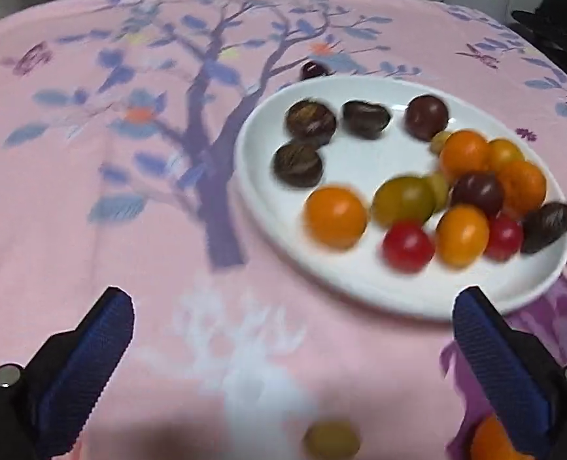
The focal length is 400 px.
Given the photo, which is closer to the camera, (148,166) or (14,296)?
(14,296)

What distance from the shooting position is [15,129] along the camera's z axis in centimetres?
29.3

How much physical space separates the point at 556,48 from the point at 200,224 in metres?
1.28

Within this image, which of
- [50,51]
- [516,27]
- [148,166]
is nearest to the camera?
[148,166]

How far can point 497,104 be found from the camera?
1.353 feet

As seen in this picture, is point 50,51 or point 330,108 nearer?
point 330,108

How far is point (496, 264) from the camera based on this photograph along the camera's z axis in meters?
0.25

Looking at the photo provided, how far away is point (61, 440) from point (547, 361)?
10.7 centimetres

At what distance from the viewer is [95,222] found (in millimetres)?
247

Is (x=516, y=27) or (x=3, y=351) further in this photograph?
(x=516, y=27)

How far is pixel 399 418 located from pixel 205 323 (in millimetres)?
115

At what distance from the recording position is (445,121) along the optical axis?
319 mm

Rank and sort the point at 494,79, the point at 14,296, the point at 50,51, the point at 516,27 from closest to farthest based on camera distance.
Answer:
the point at 14,296, the point at 50,51, the point at 494,79, the point at 516,27

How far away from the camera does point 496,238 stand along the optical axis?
0.24 metres

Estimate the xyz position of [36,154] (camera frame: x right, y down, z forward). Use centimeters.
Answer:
(-20.0, -5.5, 27.7)

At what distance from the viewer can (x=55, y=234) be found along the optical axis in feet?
0.77

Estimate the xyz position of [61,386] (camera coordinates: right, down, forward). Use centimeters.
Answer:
(-4.7, 3.5, 7.3)

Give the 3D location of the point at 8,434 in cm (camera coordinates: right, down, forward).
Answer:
(-4.9, 3.9, 5.3)

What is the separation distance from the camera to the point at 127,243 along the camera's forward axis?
0.792ft

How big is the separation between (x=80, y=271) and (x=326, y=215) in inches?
5.94

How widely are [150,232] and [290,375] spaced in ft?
0.41

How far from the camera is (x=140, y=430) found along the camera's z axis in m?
0.17

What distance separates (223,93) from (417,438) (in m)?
0.32
